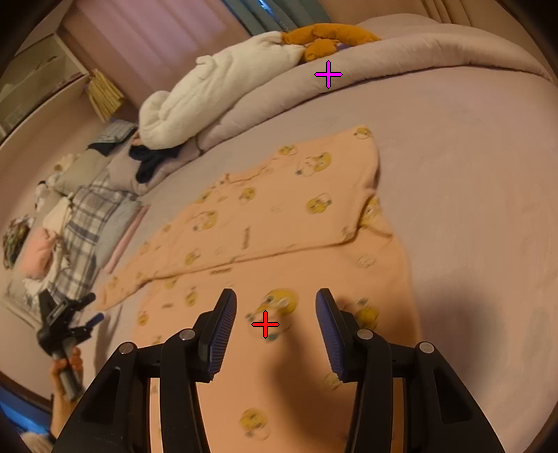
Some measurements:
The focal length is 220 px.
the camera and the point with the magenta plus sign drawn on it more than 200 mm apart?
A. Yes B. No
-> A
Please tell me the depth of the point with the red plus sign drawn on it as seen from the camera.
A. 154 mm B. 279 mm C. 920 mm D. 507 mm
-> A
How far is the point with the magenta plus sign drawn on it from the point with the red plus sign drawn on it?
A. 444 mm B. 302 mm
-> A
